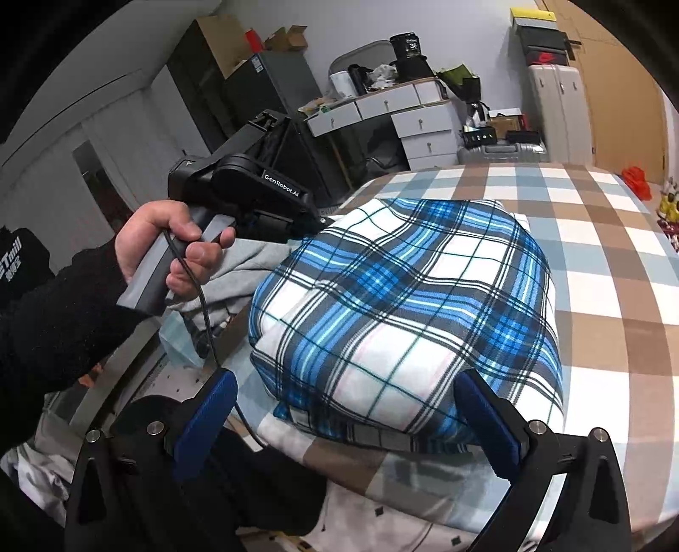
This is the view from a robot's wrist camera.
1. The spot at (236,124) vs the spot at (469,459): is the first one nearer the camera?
no
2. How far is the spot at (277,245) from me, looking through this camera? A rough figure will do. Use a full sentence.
From where the picture was taken, the spot at (277,245) is about 499 mm away.
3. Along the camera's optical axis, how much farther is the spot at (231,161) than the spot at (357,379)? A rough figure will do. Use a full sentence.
Taking the spot at (357,379) as the reference, the spot at (231,161) is farther away by 22 mm.
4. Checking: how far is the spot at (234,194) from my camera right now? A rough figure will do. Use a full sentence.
The spot at (234,194) appears at a camera distance of 167 mm.
